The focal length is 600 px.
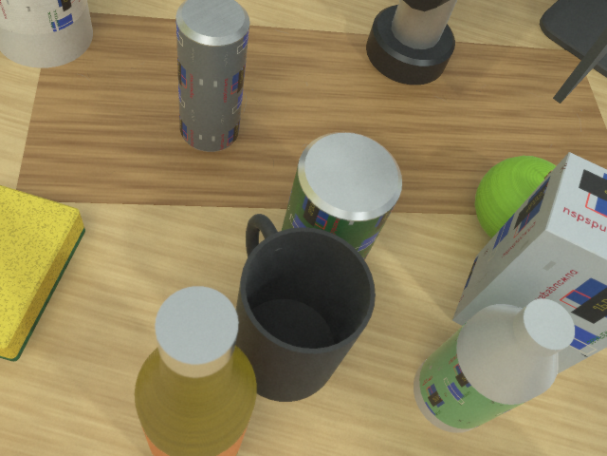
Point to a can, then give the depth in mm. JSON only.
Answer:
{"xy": [344, 188], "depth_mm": 407}

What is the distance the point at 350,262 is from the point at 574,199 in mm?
145

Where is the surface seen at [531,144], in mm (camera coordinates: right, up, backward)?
(228, 83, -603)

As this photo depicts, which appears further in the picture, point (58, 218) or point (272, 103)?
point (272, 103)

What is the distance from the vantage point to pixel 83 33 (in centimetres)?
55.8

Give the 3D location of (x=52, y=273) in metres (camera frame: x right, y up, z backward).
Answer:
(-0.183, -0.033, -0.440)

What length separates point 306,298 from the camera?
1.537 feet

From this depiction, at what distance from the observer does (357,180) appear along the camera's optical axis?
0.412 m

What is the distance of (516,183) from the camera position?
486mm

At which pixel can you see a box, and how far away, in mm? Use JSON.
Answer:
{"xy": [551, 256], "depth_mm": 379}

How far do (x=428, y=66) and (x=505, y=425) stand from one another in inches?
13.26

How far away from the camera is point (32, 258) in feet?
1.414

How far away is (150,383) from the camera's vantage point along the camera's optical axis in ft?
0.898

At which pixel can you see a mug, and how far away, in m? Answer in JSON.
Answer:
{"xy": [300, 307], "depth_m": 0.475}

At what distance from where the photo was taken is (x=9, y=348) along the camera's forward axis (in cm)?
40.4

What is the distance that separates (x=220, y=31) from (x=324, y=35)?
23.0 centimetres

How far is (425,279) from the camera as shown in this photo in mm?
510

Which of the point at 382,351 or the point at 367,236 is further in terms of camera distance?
the point at 382,351

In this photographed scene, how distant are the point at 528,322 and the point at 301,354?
128 millimetres

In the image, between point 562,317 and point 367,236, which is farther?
point 367,236
